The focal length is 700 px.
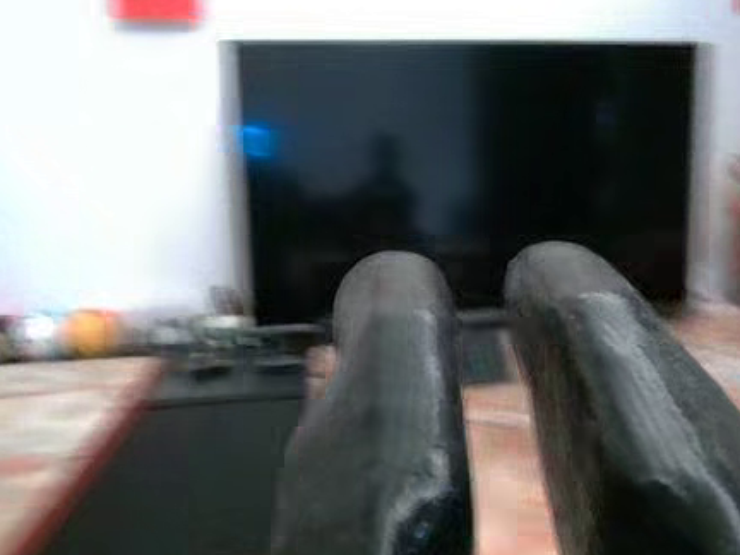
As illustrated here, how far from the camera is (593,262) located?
9.6cm

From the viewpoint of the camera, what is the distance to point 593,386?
0.068m

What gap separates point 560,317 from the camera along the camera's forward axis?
0.076 m

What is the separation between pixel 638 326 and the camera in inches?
2.89

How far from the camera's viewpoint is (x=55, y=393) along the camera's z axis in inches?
32.90
